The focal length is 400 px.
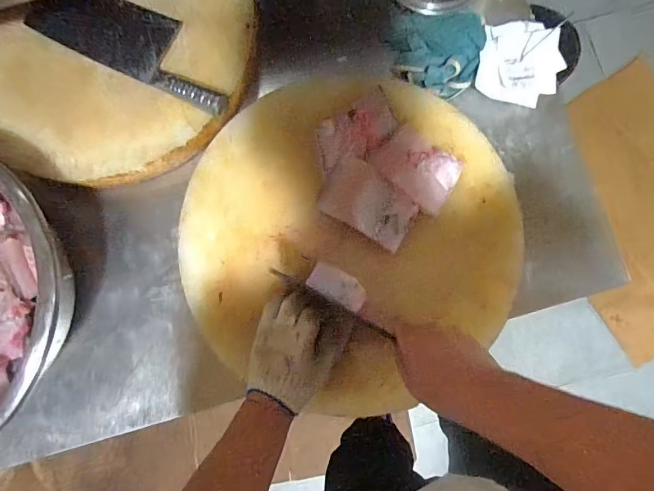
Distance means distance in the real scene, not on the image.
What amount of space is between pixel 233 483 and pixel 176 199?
0.376 meters

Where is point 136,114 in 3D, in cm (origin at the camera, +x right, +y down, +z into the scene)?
(-25.7, -17.8, 54.0)

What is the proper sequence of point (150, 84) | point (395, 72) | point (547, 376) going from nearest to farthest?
1. point (150, 84)
2. point (395, 72)
3. point (547, 376)

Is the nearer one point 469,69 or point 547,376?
point 469,69

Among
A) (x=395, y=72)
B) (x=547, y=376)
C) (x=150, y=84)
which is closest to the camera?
(x=150, y=84)

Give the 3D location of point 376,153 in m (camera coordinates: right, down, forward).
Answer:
(0.068, -0.125, 0.540)

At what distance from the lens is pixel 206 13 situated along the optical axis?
56.3 centimetres

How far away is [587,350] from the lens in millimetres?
1279

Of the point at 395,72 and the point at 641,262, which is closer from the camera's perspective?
the point at 395,72

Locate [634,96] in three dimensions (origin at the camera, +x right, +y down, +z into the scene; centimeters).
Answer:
(99.3, -48.3, 125.7)

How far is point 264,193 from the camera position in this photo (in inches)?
22.11

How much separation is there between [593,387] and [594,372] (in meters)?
0.046

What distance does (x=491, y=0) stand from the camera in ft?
2.095

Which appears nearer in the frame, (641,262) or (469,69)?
(469,69)

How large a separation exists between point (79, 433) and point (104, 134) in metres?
0.414

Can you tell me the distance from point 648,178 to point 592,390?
2.346ft

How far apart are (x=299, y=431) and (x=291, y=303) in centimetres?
97.9

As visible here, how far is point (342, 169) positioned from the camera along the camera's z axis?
54.9 cm

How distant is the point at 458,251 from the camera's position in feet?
1.769

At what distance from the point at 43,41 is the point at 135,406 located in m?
0.531

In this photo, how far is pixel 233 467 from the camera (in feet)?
1.334

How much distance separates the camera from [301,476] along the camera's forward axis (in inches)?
50.28

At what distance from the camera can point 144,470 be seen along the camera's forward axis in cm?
136.8
